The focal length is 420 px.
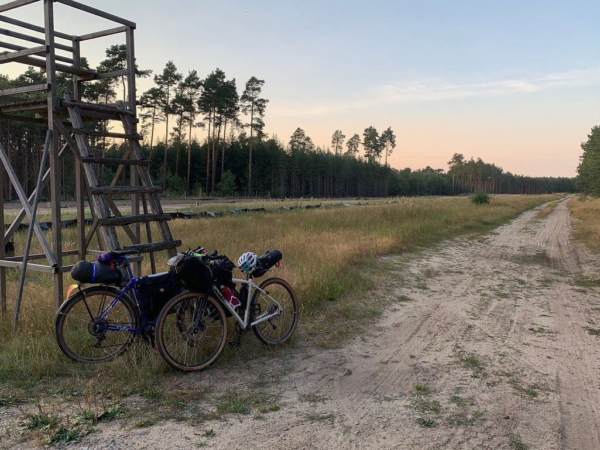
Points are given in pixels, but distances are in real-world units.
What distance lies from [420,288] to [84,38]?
6.98 metres

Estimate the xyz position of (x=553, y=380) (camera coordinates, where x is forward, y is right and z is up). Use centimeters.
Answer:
(411, 245, -150)

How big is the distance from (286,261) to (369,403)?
5529 millimetres

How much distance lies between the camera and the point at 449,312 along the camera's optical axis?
6.65 meters

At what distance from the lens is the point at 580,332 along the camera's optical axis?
5687 mm

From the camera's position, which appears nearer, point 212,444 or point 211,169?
point 212,444

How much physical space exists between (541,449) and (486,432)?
1.17 feet

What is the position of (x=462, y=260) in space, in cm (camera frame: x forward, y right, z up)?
(1172, 449, -99)

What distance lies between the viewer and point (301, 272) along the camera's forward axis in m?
7.56

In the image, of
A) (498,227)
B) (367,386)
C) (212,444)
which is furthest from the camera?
(498,227)

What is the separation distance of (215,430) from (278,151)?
70.1 m

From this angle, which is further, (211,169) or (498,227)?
(211,169)

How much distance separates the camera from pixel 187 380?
3.92 metres

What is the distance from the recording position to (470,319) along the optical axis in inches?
245

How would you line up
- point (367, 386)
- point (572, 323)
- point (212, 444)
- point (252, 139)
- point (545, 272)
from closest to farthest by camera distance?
point (212, 444) < point (367, 386) < point (572, 323) < point (545, 272) < point (252, 139)

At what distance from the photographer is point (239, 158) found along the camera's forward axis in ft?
208

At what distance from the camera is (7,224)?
11961mm

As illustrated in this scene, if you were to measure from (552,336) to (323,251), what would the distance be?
510 centimetres

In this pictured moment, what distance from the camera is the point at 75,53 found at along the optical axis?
19.3ft

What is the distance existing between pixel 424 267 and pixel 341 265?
266 centimetres

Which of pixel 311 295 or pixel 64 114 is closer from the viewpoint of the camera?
pixel 64 114

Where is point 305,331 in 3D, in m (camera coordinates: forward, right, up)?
(5.48, 0.07, -1.38)

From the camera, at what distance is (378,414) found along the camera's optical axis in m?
3.40
